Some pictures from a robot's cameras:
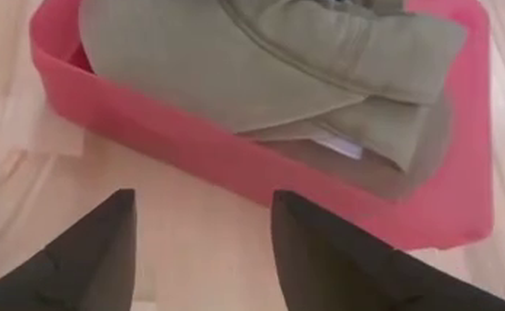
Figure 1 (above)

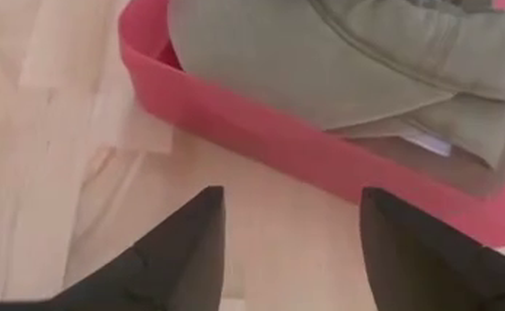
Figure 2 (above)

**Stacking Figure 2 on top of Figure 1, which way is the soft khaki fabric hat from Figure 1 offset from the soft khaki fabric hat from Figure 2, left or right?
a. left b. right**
a

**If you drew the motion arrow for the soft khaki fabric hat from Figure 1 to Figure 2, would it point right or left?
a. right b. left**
a

